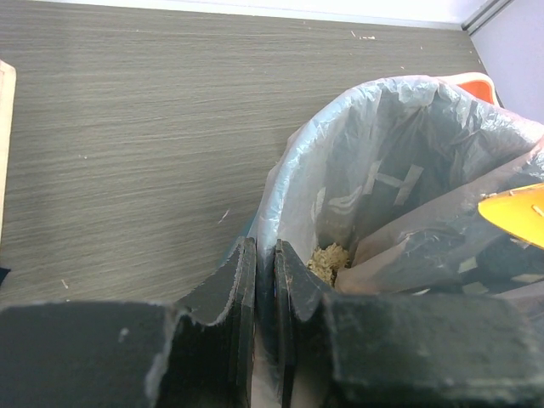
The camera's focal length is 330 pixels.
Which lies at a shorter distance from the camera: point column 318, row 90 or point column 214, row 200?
Point column 214, row 200.

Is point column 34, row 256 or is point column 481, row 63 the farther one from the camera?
Point column 481, row 63.

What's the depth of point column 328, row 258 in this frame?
Approx. 37.9cm.

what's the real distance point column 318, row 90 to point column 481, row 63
Approx. 47.0cm.

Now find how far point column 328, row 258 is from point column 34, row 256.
Approx. 31.0cm.

